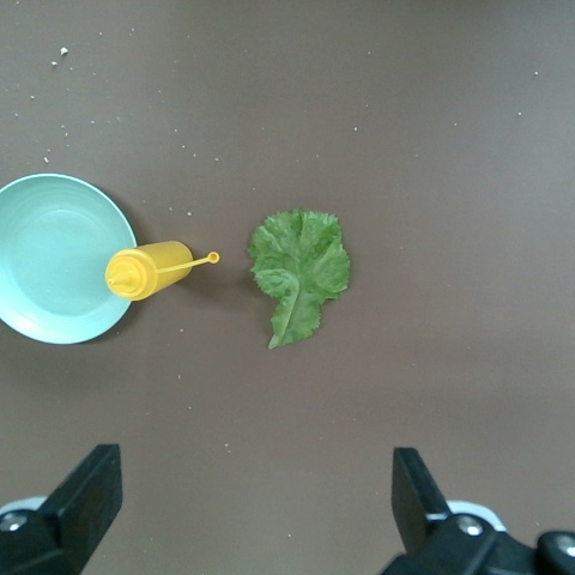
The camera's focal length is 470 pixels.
1. If the gripper heads right from where it is now, is it moving toward the green lettuce leaf?
a: No
b: Yes
b
2. Assume the yellow squeeze bottle stays where it is. Does the gripper need to move right to align with it?
a: No
b: Yes
a
